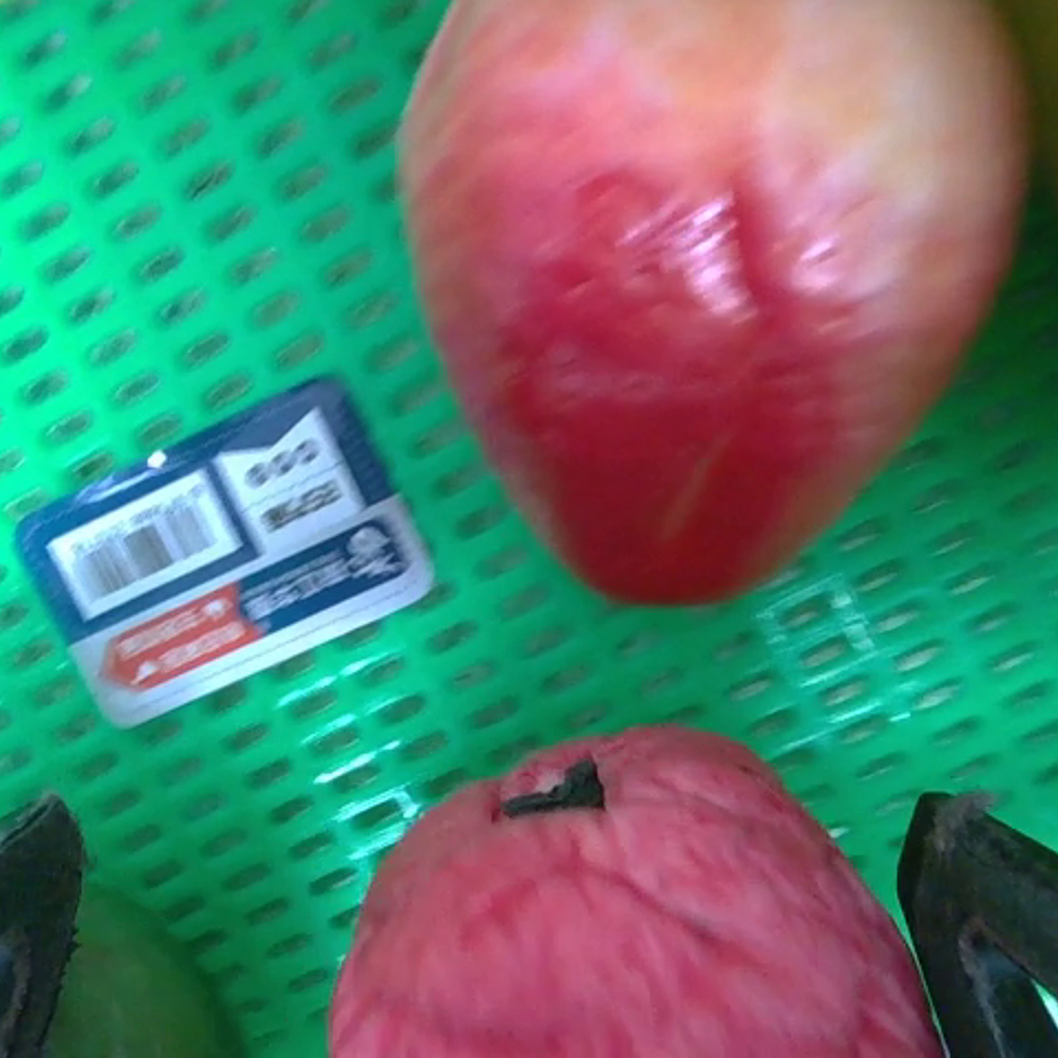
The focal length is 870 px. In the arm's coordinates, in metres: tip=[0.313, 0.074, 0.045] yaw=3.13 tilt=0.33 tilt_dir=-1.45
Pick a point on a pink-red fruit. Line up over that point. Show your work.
Pink-red fruit: at (631, 915)
Going straight down, the gripper lands at: (492, 845)
Offset right in the picture: about 0.013 m
Offset up in the picture: about 0.003 m
Picture right, in the arm's axes = (cos(yaw), sin(yaw)) = (cos(3.13), sin(3.13)) = (-1.000, 0.012)
Picture up, in the arm's axes = (-sin(yaw), cos(yaw)) = (-0.012, -1.000)
Move = offset right * picture right + offset up * picture up = 0.013 * (-1.000, 0.012) + 0.003 * (-0.012, -1.000) = (-0.013, -0.003) m
Goal = tip + move = (0.313, 0.074) + (-0.013, -0.003) = (0.300, 0.071) m
Distance to move = sqrt((-0.013)^2 + (-0.003)^2) = 0.013 m
Lined up to begin with (within 0.02 m)? 0.013 < 0.02, so yes
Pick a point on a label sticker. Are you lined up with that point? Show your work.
Label sticker: at (225, 552)
Going straight down, the gripper lands at: (492, 845)
Offset right in the picture: about -0.040 m
Offset up in the picture: about 0.028 m
Picture right, in the arm's axes = (cos(yaw), sin(yaw)) = (cos(3.13), sin(3.13)) = (-1.000, 0.012)
Picture up, in the arm's axes = (-sin(yaw), cos(yaw)) = (-0.012, -1.000)
Move = offset right * picture right + offset up * picture up = -0.040 * (-1.000, 0.012) + 0.028 * (-0.012, -1.000) = (0.040, -0.028) m
Goal = tip + move = (0.313, 0.074) + (0.040, -0.028) = (0.353, 0.046) m
Distance to move = sqrt(0.040^2 + (-0.028)^2) = 0.049 m
Lined up (within 0.02 m)? 0.049 >= 0.02, so no
